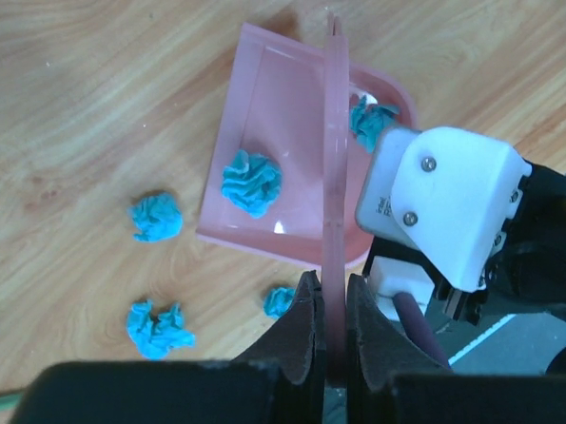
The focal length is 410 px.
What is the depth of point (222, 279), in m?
0.331
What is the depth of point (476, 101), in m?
0.337
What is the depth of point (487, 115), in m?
0.348
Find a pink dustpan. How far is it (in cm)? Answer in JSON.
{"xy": [273, 123], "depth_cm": 28.6}
